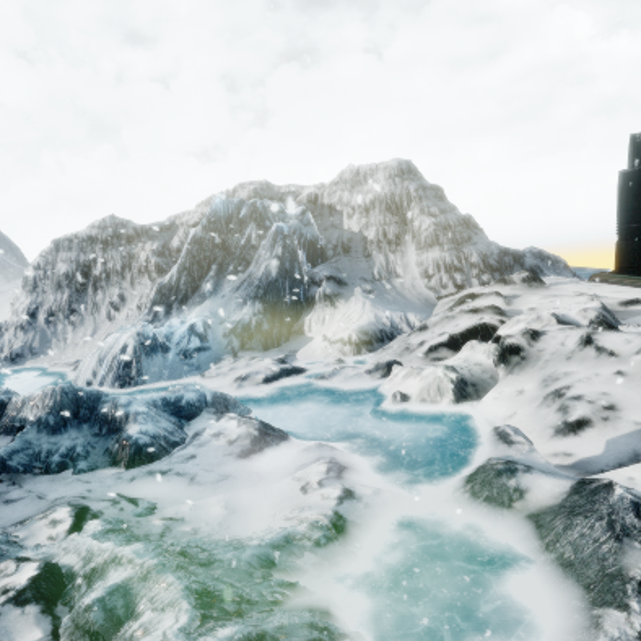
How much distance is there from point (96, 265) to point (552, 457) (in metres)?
20.1

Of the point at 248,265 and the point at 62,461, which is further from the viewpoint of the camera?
the point at 248,265

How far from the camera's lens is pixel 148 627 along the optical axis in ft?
11.9

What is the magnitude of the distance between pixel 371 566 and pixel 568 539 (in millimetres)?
1791

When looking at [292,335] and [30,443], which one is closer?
[30,443]

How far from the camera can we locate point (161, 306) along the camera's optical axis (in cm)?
1775

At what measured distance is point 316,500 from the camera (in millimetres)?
5880

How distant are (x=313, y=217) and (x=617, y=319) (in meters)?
13.7

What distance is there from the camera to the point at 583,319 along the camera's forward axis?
33.2 feet

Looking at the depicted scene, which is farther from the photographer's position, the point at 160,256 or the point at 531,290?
the point at 160,256

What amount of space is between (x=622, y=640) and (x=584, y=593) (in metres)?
0.53

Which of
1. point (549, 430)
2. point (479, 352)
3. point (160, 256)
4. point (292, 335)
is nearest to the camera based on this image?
point (549, 430)

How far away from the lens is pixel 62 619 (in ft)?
13.0

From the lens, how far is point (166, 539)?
5.35m

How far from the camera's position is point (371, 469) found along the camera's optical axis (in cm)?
695

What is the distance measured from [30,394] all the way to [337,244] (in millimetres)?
12886

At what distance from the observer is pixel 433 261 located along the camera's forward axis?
1801 centimetres

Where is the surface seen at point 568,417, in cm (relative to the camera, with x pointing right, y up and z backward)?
(325, -130, -690)

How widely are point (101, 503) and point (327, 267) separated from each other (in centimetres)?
1341

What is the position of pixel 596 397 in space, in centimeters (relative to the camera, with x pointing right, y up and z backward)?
(366, -106, -705)

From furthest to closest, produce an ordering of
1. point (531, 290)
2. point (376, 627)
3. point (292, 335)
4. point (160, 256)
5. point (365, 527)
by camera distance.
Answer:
point (160, 256), point (292, 335), point (531, 290), point (365, 527), point (376, 627)

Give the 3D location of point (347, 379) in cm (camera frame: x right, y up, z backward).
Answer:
(57, -134, -1134)

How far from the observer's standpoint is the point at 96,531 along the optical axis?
515 cm
